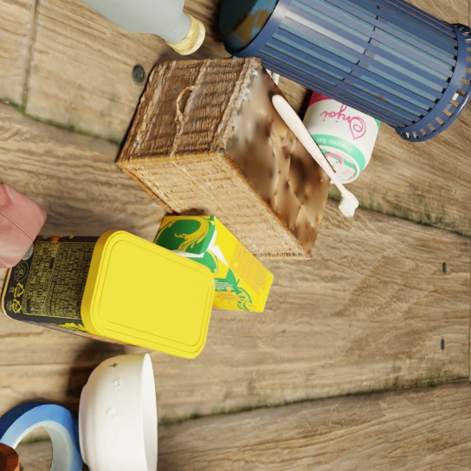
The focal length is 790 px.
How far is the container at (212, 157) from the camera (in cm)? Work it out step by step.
Opposite edges: (117, 162), (317, 164)
True span across the view: about 18.8 cm
Apparent span = sqrt((317 - 117)^2 + (164 - 162)^2) = 200 px
Distance from the camera = focal length * true span / apparent span = 790 * 18.8 / 200 = 74.3 cm
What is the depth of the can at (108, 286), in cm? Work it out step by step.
Opposite edges: (7, 270), (210, 316)
True span across the view: about 16.0 cm
Apparent span = sqrt((210 - 7)^2 + (316 - 270)^2) = 208 px
Distance from the camera = focal length * true span / apparent span = 790 * 16.0 / 208 = 60.8 cm
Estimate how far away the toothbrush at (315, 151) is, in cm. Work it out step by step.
Opposite edges: (277, 95), (353, 215)
True span across the view: about 13.3 cm
Apparent span = sqrt((353 - 277)^2 + (215 - 95)^2) = 142 px
Distance from the camera = focal length * true span / apparent span = 790 * 13.3 / 142 = 74.0 cm
